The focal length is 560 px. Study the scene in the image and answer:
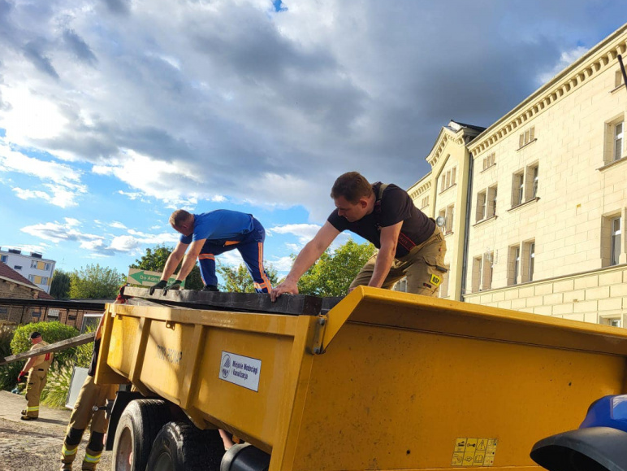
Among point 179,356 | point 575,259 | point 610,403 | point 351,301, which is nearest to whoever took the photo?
point 610,403

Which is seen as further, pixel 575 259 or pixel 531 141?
pixel 531 141

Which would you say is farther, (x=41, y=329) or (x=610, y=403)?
(x=41, y=329)

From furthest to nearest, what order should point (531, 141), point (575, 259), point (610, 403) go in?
point (531, 141)
point (575, 259)
point (610, 403)

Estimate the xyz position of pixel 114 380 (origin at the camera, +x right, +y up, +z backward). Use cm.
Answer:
(-198, -144, -561)

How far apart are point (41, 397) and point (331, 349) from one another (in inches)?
541

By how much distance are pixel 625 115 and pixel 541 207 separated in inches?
161

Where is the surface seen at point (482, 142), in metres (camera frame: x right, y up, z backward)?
(7.31, 3.99, -23.73)

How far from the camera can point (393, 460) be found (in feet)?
8.27

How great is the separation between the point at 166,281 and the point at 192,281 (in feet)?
101

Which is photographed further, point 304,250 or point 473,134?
point 473,134

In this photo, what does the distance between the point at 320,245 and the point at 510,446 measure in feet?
6.41

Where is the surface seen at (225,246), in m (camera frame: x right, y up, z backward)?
(-1.12, -0.15, -7.12)

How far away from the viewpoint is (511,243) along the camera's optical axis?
20090 mm

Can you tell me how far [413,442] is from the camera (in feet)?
8.40

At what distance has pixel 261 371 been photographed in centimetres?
265

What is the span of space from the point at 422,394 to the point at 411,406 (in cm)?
8

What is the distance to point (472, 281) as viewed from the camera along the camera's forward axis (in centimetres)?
2283

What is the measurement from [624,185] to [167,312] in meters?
14.9

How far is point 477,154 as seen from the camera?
24.4m

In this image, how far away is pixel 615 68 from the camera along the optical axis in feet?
53.0

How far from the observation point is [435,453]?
262cm

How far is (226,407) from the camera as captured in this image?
115 inches
